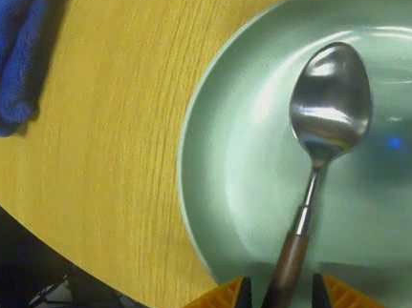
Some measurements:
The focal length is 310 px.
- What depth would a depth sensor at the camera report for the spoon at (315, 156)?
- roughly 14.4 cm
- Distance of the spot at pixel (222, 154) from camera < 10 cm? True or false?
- false
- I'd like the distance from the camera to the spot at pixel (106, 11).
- roughly 22.9 cm
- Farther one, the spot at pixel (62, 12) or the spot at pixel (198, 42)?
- the spot at pixel (62, 12)
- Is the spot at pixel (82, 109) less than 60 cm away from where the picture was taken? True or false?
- true
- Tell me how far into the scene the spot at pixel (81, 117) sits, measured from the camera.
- roughly 24.6 cm
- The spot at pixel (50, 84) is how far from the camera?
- roughly 26.9 cm
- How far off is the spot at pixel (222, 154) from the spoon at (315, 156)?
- roughly 4.9 cm
